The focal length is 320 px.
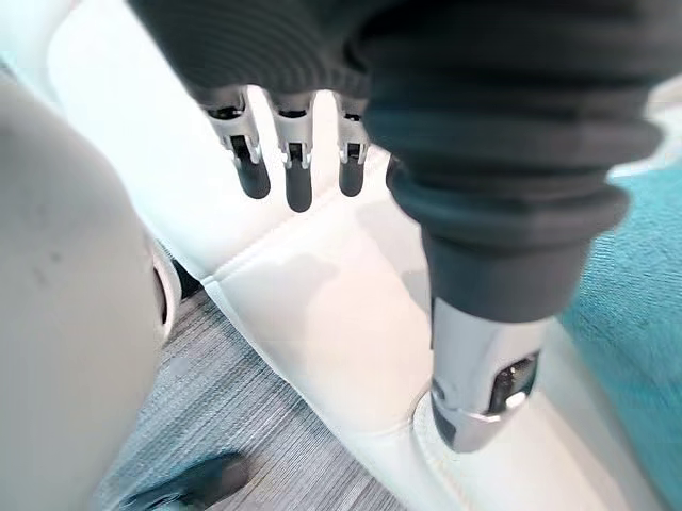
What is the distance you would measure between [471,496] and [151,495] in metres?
0.50

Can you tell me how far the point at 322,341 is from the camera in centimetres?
24.6

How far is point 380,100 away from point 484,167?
0.069 feet

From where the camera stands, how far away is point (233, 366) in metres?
0.57

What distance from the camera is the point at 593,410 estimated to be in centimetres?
21.9

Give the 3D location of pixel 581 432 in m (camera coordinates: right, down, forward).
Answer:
(0.156, 0.113, 0.216)

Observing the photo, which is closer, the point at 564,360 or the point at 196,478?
the point at 564,360

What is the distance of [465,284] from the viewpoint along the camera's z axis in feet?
0.21

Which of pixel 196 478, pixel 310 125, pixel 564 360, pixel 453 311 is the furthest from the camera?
pixel 196 478

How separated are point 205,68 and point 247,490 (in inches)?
25.97

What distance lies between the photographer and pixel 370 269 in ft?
0.78

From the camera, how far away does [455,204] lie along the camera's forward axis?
0.06 metres

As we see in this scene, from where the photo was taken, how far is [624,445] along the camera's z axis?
0.21m

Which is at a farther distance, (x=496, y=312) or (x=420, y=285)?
(x=420, y=285)

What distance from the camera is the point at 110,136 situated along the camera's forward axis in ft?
0.74

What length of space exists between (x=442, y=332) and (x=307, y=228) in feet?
0.56

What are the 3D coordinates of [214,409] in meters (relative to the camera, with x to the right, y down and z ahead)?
(-0.227, 0.246, 0.546)

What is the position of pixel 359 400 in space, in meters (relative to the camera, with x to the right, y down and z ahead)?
(0.008, 0.109, 0.258)

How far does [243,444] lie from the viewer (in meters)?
0.56

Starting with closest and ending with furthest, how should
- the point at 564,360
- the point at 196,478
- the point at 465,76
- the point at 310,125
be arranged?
the point at 465,76, the point at 310,125, the point at 564,360, the point at 196,478

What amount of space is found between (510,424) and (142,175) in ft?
1.05

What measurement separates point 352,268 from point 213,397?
44.9 centimetres

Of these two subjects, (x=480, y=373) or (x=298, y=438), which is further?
(x=298, y=438)
